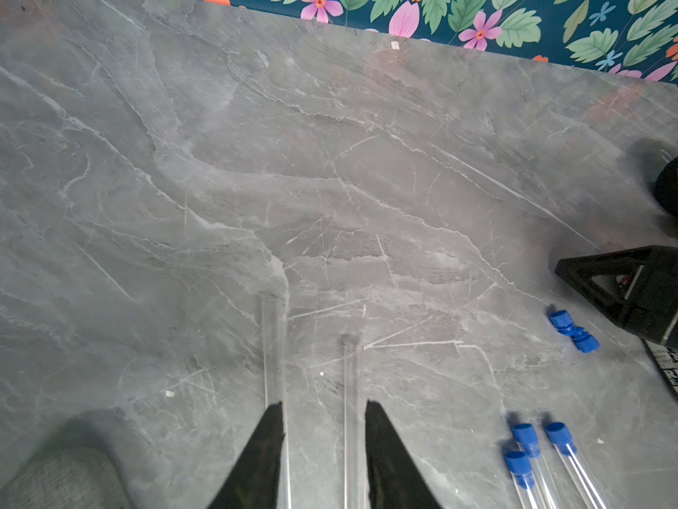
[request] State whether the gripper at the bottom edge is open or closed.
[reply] Open
[request] What distance is the blue stoppers at pixel (526, 434) from the camera at?
[reply] Approximately 9.1 inches.
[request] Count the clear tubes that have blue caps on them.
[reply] There are three clear tubes with blue caps on them.
[request] How far apart are the surface at (310, 163) and the blue stoppers at pixel (526, 434) in real space, point to point?
[reply] It comes to 11.4 inches.
[request] How far away does the surface at (415, 300) sit from the point where this was shot?
[reply] I'd estimate 10.4 inches.
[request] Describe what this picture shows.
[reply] A gripper with two dark fingers reaches over a grey marble-patterned surface with clear tubes, blue caps, a black object at the right and a floral-patterned material along the top.
[request] At what distance from the camera does the surface at (236, 442) appear?
[reply] That's 7.6 inches.
